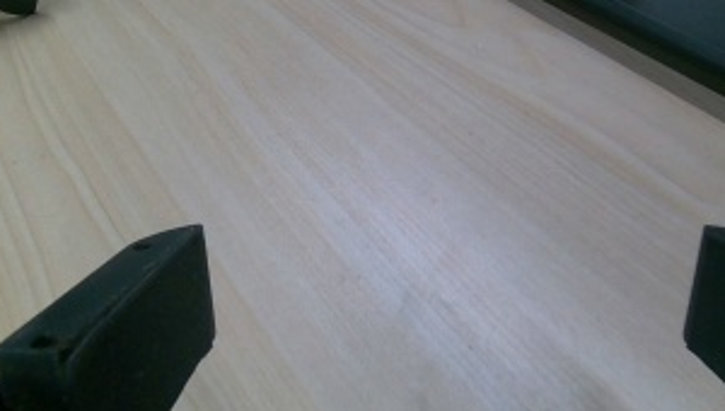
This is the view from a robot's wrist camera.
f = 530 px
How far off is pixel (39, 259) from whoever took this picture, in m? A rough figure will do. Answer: Pixel (39, 259) sits about 0.18 metres away.
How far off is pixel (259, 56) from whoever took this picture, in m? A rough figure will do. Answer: Pixel (259, 56) sits about 0.22 metres away.
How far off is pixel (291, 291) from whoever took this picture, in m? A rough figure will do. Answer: Pixel (291, 291) sits about 0.16 metres away.
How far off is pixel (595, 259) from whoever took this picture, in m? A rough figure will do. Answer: Pixel (595, 259) sits about 0.14 metres away.
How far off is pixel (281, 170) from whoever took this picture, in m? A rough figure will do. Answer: Pixel (281, 170) sits about 0.18 metres away.
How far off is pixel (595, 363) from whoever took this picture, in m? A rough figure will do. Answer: Pixel (595, 363) sits about 0.13 metres away.
